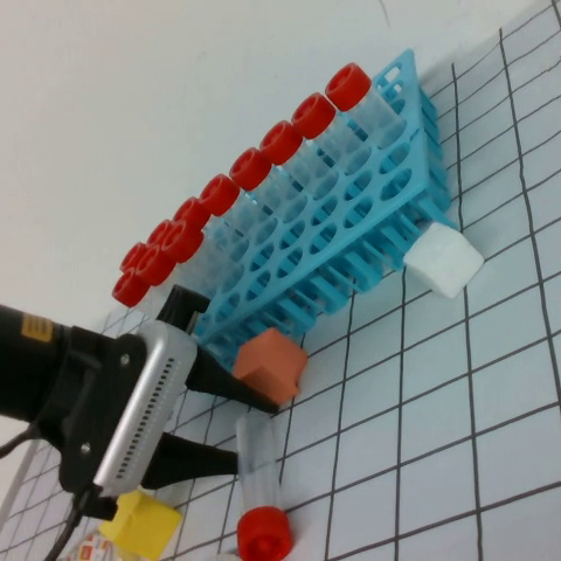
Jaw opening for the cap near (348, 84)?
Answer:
Roughly 28 millimetres
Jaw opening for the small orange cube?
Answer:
Roughly 47 millimetres
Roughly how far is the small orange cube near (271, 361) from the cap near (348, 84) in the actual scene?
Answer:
Roughly 190 millimetres
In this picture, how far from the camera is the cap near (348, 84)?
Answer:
Roughly 467 millimetres
